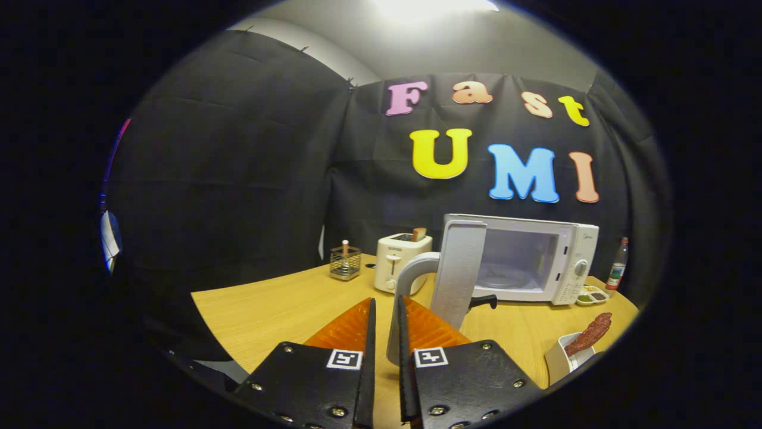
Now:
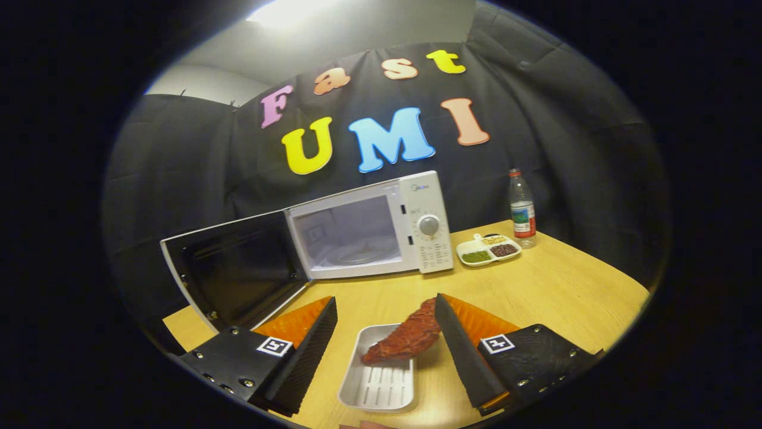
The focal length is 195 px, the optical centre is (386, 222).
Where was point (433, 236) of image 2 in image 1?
[578, 277]
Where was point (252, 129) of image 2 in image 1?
[374, 112]
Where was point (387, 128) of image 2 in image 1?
[524, 162]
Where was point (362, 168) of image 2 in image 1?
[492, 193]
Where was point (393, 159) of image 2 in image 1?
[523, 195]
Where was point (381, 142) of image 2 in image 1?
[516, 174]
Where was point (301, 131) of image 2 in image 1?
[435, 133]
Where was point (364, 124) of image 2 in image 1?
[504, 150]
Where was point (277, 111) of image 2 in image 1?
[407, 104]
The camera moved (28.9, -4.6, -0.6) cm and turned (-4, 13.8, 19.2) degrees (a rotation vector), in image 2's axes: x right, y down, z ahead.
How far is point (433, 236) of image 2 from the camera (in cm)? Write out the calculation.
Same point in image 1: (578, 277)
Lens distortion: too large to triangulate
Estimated depth ≈ 37.1 cm
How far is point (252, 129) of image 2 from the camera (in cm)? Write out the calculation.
Same point in image 1: (374, 112)
Lens distortion: too large to triangulate
Estimated depth ≈ 87.4 cm
